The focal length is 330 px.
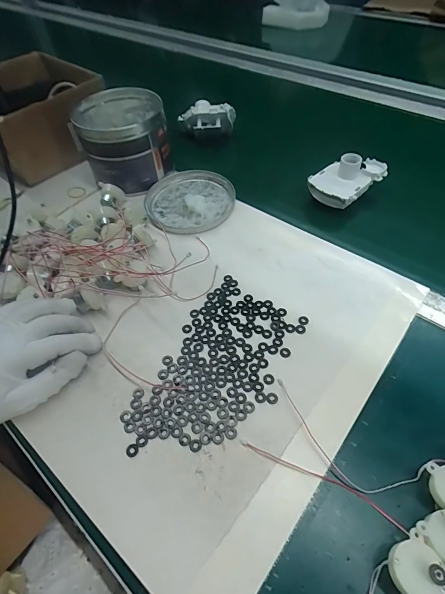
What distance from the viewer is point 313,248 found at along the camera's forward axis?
42.4 cm

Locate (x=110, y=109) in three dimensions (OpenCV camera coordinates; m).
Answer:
(-0.175, -0.291, 0.519)

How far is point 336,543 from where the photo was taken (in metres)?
0.245

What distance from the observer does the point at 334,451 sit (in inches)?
11.04

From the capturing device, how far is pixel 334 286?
390 millimetres

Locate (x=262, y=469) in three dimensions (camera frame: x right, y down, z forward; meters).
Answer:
(0.033, 0.143, 0.276)

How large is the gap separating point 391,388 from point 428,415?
35mm

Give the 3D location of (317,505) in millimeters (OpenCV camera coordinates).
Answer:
(74, 162, 258)

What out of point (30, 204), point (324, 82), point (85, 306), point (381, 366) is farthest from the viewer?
point (324, 82)

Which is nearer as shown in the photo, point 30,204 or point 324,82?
point 30,204

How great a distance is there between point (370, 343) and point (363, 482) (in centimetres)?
13.1

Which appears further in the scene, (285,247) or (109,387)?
(285,247)

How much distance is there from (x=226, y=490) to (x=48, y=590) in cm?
22.9

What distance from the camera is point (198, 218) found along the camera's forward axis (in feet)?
1.535

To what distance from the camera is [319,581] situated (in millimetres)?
234

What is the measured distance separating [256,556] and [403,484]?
12.6cm

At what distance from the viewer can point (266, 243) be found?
432 mm

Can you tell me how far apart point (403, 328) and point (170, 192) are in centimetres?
36.5

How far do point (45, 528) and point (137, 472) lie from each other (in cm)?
21.2

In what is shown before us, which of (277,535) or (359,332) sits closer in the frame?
(277,535)

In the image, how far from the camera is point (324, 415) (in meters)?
0.299

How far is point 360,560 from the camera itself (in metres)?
0.239

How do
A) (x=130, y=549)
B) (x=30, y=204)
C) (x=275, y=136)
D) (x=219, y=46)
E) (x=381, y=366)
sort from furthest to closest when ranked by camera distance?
1. (x=275, y=136)
2. (x=219, y=46)
3. (x=30, y=204)
4. (x=381, y=366)
5. (x=130, y=549)
